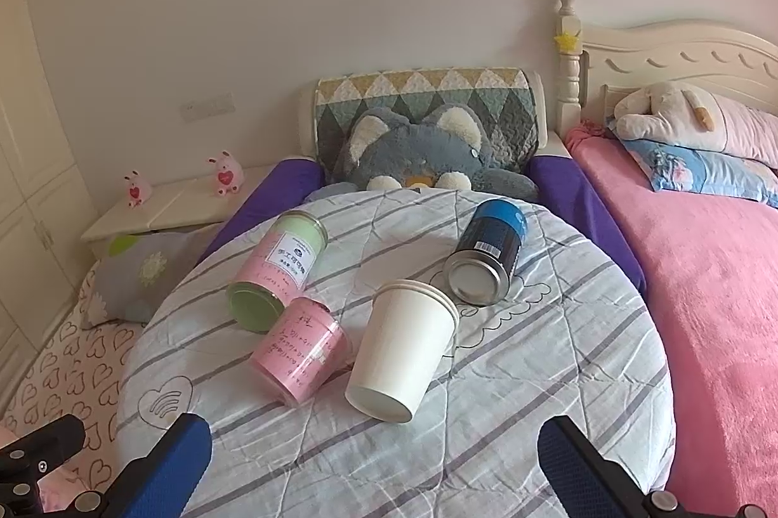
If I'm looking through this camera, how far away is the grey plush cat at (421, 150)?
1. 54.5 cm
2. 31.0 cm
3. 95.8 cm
3
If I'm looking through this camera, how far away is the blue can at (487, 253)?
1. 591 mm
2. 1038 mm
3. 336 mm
3
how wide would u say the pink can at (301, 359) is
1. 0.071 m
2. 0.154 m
1
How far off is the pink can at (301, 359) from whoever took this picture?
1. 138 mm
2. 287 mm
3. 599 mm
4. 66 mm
2
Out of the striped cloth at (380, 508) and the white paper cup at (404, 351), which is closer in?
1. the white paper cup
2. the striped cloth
2
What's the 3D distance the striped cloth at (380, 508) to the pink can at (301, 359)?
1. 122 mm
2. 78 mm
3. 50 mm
1
